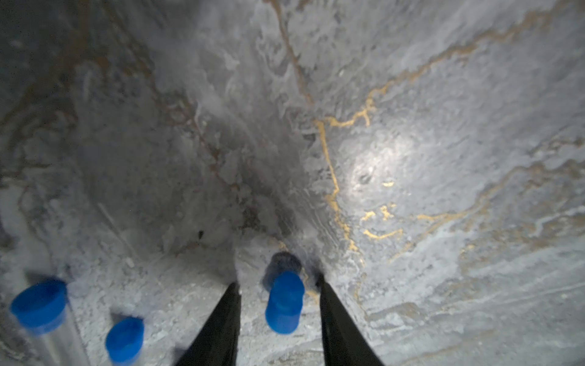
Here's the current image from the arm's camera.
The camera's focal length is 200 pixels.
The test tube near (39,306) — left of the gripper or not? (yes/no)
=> Yes
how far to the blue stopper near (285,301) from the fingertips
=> Roughly 1.1 centimetres
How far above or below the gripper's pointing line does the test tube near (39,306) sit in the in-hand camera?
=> Down: 0.7 centimetres
